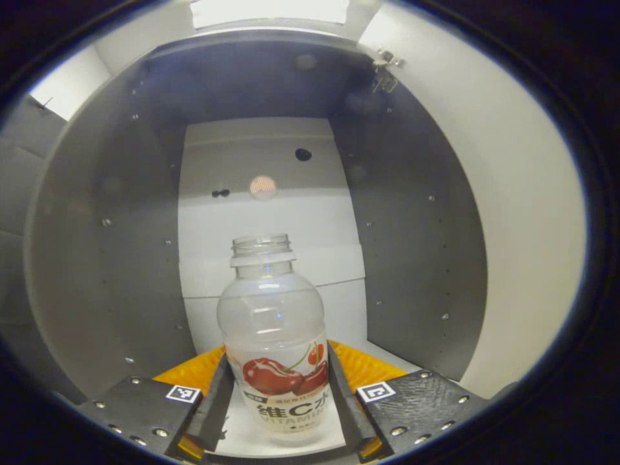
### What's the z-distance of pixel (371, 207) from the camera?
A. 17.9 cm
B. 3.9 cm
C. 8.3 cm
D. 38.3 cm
D

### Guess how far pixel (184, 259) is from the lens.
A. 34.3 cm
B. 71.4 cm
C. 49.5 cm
A

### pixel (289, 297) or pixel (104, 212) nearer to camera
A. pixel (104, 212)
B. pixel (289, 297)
B

